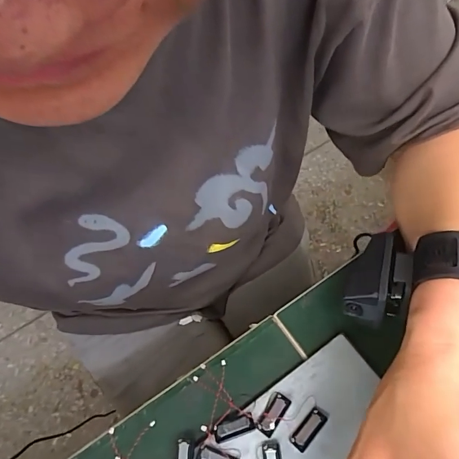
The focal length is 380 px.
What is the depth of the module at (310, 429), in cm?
25.2
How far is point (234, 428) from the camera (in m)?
0.252
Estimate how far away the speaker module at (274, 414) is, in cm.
25.7
